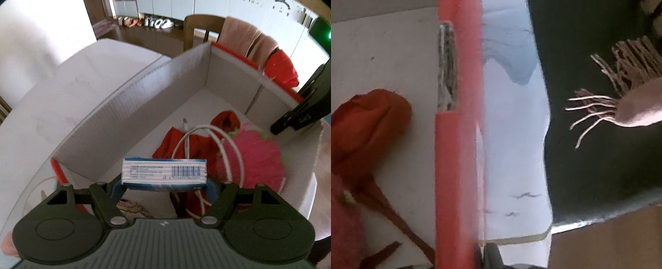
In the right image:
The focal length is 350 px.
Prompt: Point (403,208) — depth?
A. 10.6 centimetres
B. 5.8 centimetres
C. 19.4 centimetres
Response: C

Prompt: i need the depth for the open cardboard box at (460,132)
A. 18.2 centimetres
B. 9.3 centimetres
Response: B

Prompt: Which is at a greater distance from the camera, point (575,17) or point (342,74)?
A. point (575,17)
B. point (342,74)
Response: A

